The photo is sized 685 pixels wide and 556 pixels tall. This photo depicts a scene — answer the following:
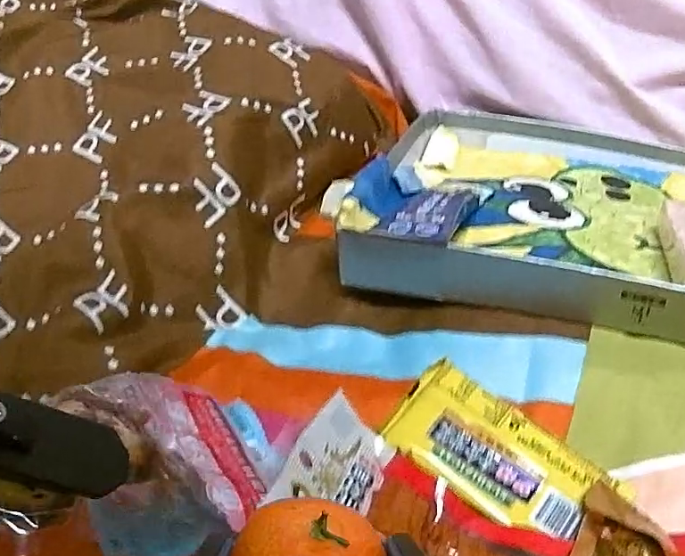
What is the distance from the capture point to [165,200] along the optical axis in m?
0.373

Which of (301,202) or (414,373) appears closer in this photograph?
(414,373)

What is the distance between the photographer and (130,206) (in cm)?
36.5

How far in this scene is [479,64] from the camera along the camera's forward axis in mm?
549

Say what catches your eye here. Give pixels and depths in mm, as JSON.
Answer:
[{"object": "grey tray", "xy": [614, 298], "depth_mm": 317}]

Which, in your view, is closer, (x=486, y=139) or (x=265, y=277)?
(x=265, y=277)

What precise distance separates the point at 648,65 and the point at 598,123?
0.230 ft

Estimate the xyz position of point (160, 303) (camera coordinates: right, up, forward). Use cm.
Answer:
(-10.3, -1.3, 36.4)

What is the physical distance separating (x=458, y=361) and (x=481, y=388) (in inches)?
1.53

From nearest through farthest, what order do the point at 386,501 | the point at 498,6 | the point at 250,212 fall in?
the point at 386,501 < the point at 250,212 < the point at 498,6

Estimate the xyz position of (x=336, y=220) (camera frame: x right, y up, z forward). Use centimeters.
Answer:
(-0.3, 3.2, 36.4)

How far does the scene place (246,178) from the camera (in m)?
0.406

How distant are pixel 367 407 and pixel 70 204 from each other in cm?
22.8

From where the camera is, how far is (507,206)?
0.463 m

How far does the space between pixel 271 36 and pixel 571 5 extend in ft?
0.846

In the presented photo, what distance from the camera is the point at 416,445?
0.270 metres

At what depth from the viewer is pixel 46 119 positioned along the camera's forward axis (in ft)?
1.365

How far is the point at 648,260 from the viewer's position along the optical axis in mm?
394
